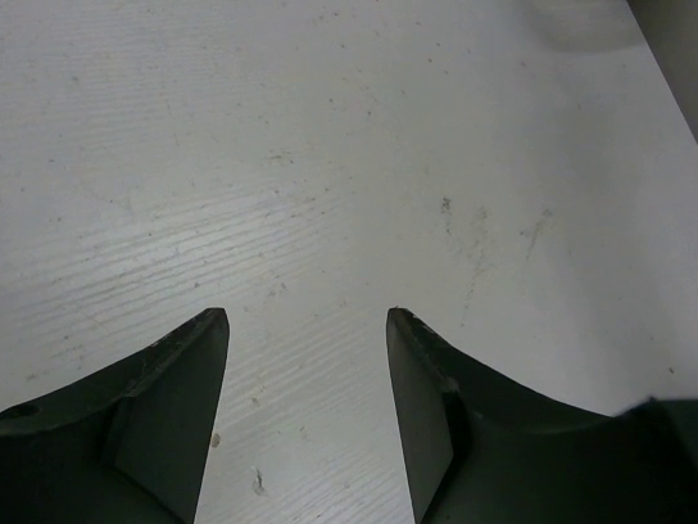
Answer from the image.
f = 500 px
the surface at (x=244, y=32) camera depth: 28 cm.
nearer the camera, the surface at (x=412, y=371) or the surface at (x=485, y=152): The surface at (x=412, y=371).
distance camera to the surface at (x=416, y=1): 36 cm.
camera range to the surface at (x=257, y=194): 26 cm.
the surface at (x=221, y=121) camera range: 26 cm.
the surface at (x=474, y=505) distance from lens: 7 cm.
